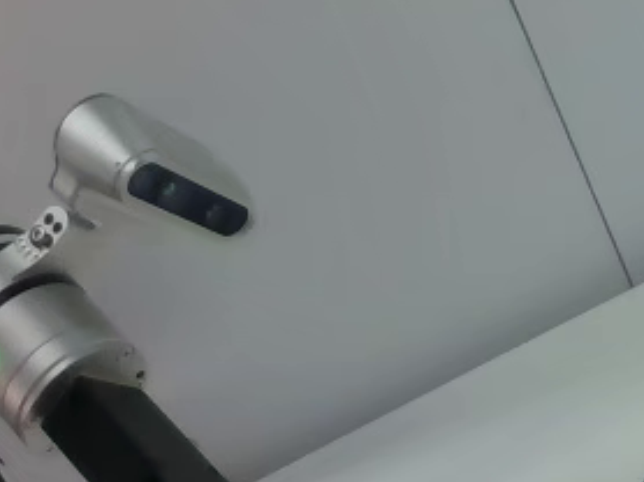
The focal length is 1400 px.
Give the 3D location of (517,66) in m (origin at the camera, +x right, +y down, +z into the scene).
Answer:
(0.122, -0.110, 0.873)

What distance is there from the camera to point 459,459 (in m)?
0.74

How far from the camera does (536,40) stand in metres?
0.87

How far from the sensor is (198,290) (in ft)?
2.88

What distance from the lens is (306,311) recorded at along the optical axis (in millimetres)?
889

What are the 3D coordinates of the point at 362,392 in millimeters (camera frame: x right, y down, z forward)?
(26, 97, 903)

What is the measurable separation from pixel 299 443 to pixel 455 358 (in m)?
0.11

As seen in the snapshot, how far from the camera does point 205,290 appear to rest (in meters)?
0.88

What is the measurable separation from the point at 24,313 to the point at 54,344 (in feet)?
0.08

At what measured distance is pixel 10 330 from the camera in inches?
23.47

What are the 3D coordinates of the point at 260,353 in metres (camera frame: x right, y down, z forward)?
(-0.038, 0.071, 0.890)

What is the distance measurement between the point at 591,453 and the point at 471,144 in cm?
26.8

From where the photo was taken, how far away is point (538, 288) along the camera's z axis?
902mm

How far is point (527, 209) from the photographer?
892 millimetres

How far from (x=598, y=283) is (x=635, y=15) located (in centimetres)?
17.6

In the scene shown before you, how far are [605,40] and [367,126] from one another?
16.2 centimetres

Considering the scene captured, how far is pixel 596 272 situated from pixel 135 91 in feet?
1.03

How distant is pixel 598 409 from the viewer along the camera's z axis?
0.72 meters
